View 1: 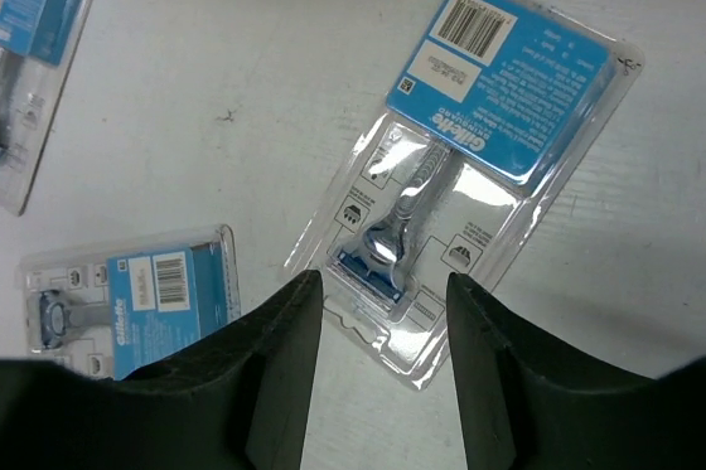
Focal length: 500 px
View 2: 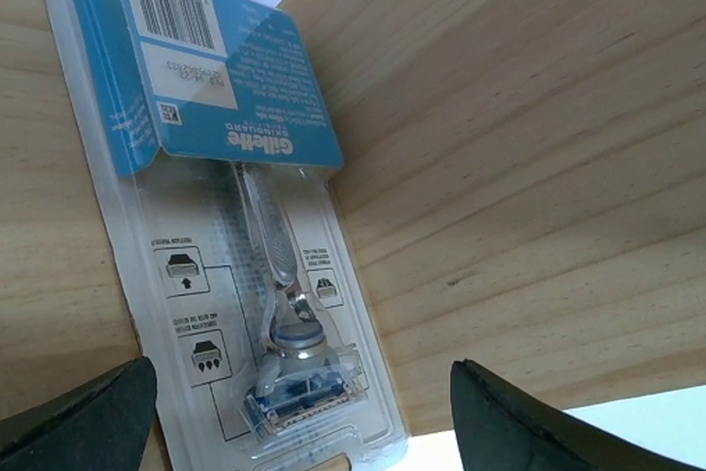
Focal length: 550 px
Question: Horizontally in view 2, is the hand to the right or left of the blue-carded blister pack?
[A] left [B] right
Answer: [B]

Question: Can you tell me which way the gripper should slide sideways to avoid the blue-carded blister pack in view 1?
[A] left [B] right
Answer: [A]

